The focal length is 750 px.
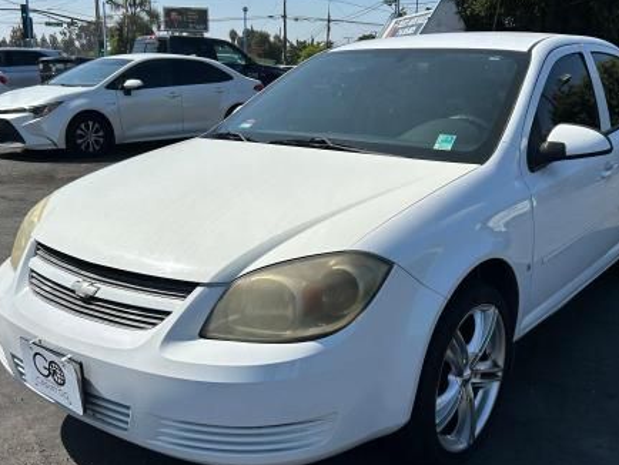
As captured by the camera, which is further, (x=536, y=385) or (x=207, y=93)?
(x=207, y=93)

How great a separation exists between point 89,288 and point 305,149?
1261mm

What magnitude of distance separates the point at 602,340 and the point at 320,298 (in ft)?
8.16

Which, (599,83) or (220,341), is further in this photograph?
(599,83)

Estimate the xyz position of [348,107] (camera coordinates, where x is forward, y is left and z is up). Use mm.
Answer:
(3652, -191, 605)

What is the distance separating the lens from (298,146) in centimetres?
342

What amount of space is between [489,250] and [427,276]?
0.42m

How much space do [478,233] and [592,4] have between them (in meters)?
24.4

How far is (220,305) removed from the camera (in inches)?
90.1

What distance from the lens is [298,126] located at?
3.65 meters

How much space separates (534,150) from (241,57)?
1346 cm

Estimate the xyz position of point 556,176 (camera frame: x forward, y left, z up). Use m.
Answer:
(3.29, -1.09, 0.25)

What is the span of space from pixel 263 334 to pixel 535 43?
2.25 m

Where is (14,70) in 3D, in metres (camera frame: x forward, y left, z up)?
(18.82, 7.24, 3.98)

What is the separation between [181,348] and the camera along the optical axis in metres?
2.24

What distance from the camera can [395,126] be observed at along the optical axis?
3.42 meters

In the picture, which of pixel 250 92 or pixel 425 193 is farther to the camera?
pixel 250 92

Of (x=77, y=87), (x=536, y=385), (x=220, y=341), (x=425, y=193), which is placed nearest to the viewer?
(x=220, y=341)

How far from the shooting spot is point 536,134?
10.7 feet

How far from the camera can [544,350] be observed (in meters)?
3.99

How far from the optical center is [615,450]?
3015 mm

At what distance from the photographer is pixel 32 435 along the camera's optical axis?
10.3ft

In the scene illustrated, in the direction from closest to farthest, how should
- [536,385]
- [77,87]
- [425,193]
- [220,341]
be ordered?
[220,341]
[425,193]
[536,385]
[77,87]
